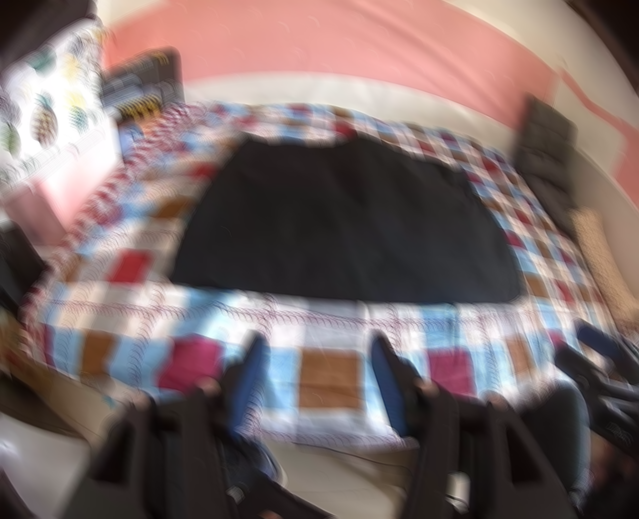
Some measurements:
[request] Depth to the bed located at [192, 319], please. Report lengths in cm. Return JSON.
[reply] {"result_cm": 26.0}
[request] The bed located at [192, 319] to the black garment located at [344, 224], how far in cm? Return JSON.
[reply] {"result_cm": 21.4}
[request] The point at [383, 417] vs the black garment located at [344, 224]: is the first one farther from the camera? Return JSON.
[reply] {"result": false}
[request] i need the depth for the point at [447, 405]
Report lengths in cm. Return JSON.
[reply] {"result_cm": 6.3}
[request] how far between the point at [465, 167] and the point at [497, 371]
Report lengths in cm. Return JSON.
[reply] {"result_cm": 74.7}
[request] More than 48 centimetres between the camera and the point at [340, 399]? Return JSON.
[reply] {"result": false}
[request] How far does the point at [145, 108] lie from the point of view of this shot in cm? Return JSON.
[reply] {"result_cm": 59.2}
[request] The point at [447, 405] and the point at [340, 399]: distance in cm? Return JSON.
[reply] {"result_cm": 19.3}
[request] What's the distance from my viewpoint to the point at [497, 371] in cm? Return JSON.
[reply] {"result_cm": 25.4}
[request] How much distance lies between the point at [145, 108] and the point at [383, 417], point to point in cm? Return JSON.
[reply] {"result_cm": 111.3}
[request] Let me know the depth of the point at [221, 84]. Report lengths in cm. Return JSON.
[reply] {"result_cm": 69.3}
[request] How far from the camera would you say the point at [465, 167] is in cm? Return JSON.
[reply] {"result_cm": 70.6}
